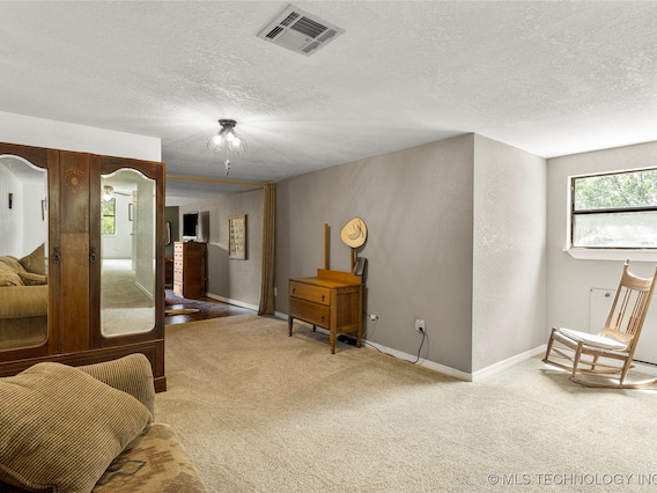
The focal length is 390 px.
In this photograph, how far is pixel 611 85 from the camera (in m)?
2.32

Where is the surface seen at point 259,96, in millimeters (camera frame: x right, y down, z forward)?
(-454, -988, 2547)

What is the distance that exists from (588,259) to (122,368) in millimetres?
4301

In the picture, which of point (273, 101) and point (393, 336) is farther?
point (393, 336)

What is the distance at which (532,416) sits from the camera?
274 centimetres

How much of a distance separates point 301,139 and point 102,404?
2787 millimetres

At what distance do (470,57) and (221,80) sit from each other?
139 cm

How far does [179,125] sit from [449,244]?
2572 mm

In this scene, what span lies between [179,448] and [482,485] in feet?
4.96

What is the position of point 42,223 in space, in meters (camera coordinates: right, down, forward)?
(-2.02, -0.16, 2.72)

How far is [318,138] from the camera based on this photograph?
3578 mm

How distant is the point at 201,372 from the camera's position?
11.8ft

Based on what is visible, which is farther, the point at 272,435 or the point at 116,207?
the point at 116,207

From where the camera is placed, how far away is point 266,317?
600 centimetres

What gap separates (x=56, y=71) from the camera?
7.11 ft

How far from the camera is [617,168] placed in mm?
3812

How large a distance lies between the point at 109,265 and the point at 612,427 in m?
3.76

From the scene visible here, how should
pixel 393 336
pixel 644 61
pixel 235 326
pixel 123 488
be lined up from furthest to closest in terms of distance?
1. pixel 235 326
2. pixel 393 336
3. pixel 644 61
4. pixel 123 488

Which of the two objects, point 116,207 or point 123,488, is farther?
point 116,207

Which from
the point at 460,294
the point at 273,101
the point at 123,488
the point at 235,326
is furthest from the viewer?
the point at 235,326

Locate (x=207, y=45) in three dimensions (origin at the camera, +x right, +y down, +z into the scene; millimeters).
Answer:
(-588, -976, 1879)

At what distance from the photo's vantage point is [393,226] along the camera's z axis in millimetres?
4129

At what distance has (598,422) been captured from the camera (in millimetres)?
2636
